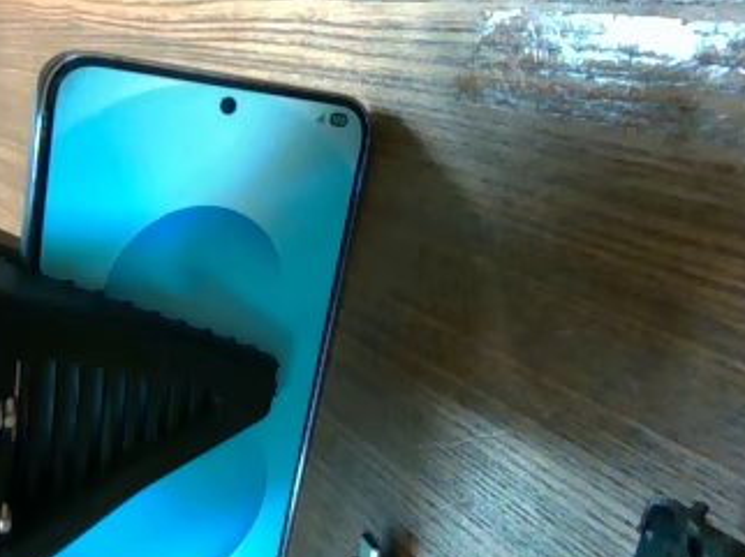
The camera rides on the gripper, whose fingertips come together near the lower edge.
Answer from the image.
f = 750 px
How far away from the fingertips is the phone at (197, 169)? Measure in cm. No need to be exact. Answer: 7 cm from the fingertips.
